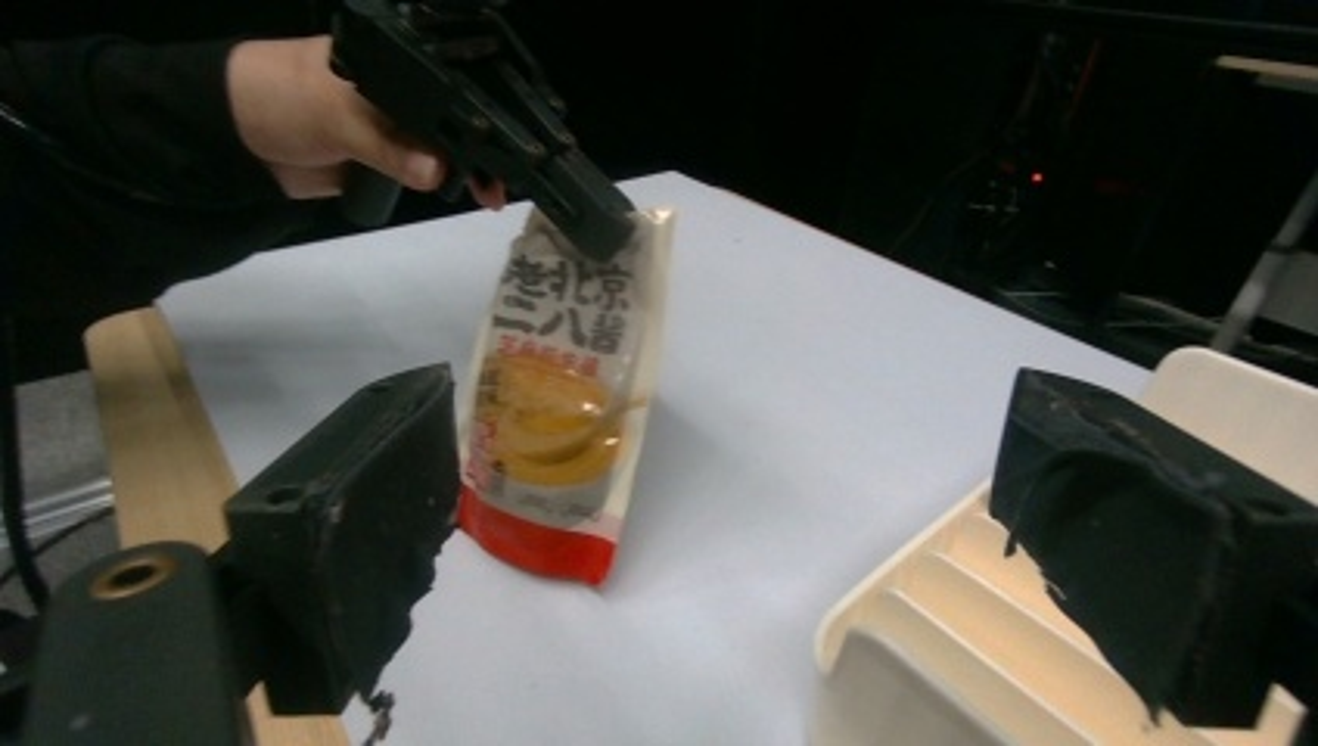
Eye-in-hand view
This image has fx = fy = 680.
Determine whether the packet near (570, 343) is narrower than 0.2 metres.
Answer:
yes
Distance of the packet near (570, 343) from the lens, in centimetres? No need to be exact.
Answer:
It's roughly 28 centimetres from the lens.
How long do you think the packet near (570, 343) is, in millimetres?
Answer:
Best guess, 132 millimetres.
